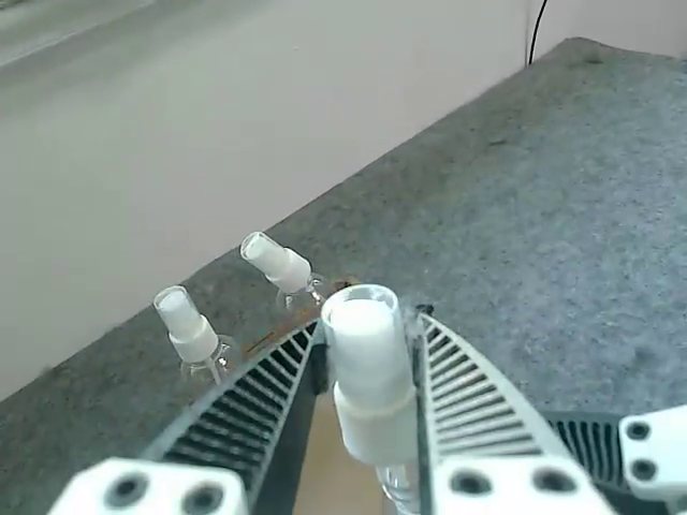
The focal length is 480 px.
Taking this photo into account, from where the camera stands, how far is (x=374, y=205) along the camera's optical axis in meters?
0.508

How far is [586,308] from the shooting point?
1.154 feet

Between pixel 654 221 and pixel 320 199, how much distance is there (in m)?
0.317

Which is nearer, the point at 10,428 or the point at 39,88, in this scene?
the point at 39,88

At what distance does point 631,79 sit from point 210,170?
1.603ft

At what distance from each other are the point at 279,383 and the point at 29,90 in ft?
1.140

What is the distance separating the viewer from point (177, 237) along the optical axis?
45.2 centimetres

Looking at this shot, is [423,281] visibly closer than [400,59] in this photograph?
Yes

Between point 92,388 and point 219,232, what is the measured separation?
6.88 inches

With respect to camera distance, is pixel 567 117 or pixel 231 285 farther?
pixel 567 117

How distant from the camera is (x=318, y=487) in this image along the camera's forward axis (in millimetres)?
302

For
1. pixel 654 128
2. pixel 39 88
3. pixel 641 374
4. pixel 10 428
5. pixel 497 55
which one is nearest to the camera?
pixel 641 374

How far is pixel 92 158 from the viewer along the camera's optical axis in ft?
1.265

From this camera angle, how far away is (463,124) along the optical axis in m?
0.586

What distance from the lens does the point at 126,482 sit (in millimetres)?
74

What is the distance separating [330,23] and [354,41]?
1.31 inches

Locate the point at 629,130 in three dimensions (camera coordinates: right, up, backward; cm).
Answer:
(29.2, 12.7, -49.5)

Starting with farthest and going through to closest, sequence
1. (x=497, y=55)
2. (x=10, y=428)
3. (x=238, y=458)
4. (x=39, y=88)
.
(x=497, y=55)
(x=10, y=428)
(x=39, y=88)
(x=238, y=458)

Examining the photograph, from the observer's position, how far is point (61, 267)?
40.6cm

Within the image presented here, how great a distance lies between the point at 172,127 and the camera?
1.342ft

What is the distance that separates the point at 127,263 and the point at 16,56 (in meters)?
0.181

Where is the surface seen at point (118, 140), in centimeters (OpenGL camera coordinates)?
(-17.9, 9.2, -39.1)

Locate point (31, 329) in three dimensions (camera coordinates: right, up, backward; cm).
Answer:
(-26.4, -6.3, -41.4)
